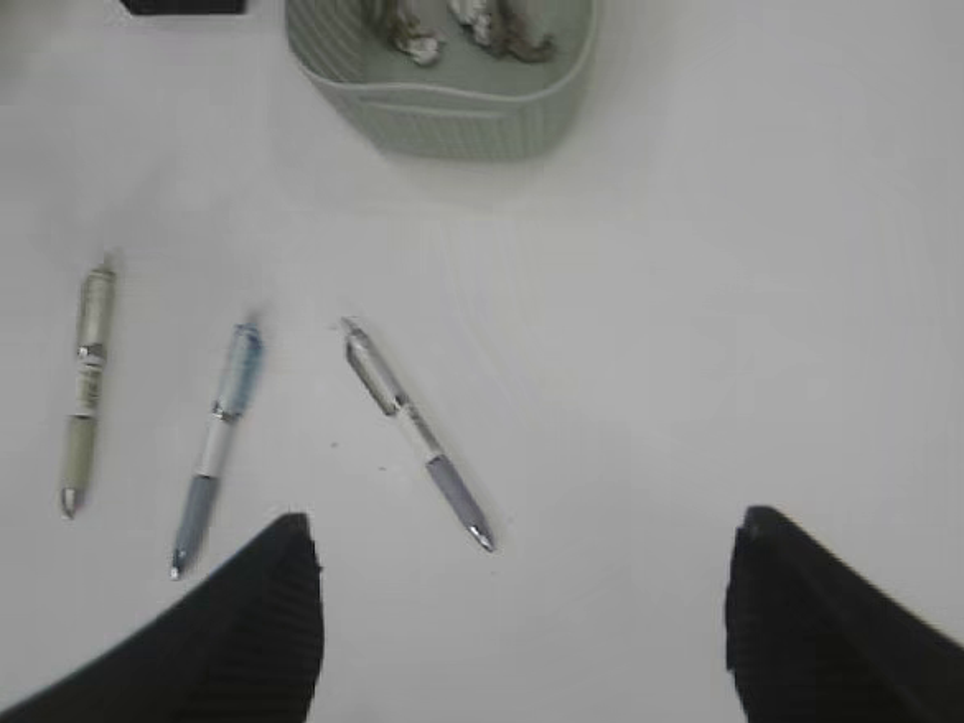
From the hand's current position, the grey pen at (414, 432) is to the left.
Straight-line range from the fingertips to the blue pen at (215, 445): 358 millimeters.
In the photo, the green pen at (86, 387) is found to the left of the gripper.
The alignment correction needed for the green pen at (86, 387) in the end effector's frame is 233 millimeters to the left and 124 millimeters down.
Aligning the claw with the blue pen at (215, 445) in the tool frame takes 160 millimeters to the left and 147 millimeters down.
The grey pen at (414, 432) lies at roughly 432 millimeters from the camera.
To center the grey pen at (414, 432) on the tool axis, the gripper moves 52 millimeters to the left and 139 millimeters down.
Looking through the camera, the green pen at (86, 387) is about 447 millimeters away.
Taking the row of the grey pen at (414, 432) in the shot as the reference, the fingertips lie below it.
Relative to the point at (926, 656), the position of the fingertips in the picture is higher.
